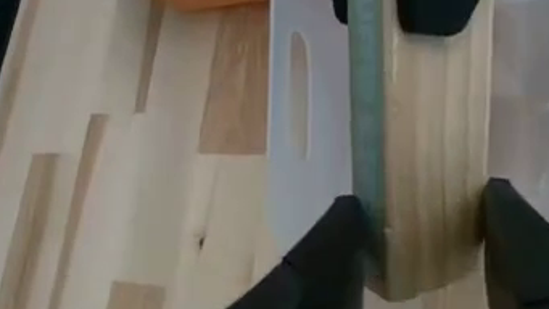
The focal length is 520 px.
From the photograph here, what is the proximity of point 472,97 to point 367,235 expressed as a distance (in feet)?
0.11

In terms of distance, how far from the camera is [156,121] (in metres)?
0.32

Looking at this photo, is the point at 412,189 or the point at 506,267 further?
the point at 412,189

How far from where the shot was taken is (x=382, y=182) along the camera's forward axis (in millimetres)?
96

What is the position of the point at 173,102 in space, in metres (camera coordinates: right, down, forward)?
(-0.060, -0.032, 0.323)

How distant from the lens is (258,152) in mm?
285

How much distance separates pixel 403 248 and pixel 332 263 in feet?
0.08

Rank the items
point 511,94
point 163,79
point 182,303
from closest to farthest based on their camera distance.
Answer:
point 511,94 < point 182,303 < point 163,79

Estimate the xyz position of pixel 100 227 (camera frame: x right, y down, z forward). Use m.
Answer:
(-0.100, 0.042, 0.320)

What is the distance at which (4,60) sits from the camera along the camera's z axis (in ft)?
1.34

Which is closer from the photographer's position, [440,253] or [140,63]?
[440,253]

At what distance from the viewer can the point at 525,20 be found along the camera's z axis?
237mm

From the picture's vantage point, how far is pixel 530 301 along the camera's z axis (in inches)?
2.40

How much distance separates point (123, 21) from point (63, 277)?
16.8cm

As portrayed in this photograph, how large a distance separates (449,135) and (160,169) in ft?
0.78

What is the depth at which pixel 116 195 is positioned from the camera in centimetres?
32.2

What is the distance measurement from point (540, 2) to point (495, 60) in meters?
0.04

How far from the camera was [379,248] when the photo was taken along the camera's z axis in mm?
98

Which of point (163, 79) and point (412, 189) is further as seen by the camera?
point (163, 79)

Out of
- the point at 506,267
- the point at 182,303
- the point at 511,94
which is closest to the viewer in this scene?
the point at 506,267

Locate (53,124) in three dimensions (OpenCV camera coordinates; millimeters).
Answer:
(-145, -20, 365)

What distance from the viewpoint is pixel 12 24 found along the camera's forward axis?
416mm

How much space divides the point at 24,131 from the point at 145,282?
154mm
